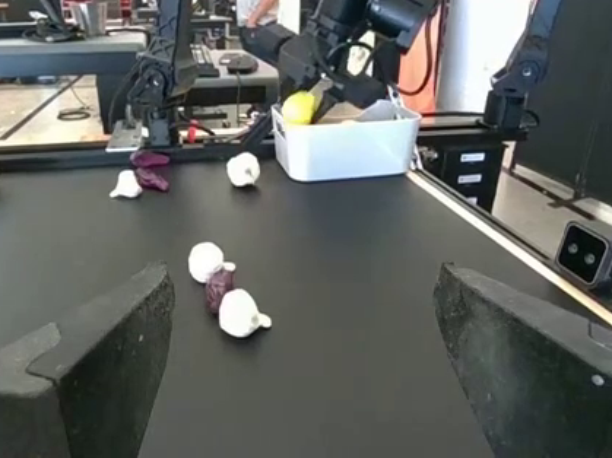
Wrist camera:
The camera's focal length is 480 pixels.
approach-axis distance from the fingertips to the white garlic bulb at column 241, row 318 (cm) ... 20.0
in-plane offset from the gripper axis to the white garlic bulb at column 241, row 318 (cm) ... 2.7 left, then 14.5 down
